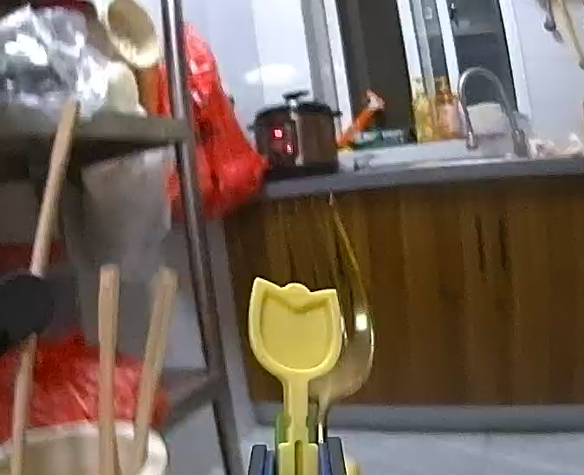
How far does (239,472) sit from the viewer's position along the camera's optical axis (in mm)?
900

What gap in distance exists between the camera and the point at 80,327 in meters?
0.861

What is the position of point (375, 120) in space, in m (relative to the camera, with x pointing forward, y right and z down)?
(2.163, 0.340, -0.493)

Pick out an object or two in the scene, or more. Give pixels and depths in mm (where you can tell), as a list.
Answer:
- chopstick (56, 174)
- yellow tulip-shaped plastic spoon (296, 330): 137 mm
- gold spoon (357, 356)

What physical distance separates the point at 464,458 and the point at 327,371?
1.390m

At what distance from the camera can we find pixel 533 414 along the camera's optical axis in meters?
1.372

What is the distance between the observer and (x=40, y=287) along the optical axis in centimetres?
15.1

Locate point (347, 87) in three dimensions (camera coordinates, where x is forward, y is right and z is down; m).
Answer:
(2.197, 0.231, -0.642)

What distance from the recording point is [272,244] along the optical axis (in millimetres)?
1628

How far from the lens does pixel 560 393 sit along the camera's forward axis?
134.0 cm

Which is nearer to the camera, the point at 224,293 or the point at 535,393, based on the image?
the point at 535,393

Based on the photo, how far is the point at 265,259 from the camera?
164.4cm

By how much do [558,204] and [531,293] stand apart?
0.254 m

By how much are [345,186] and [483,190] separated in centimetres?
38.9

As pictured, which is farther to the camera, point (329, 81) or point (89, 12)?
point (329, 81)

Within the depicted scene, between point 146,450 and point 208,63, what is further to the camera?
point 208,63

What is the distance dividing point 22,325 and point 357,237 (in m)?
1.410

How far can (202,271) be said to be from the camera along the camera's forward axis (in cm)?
88.2
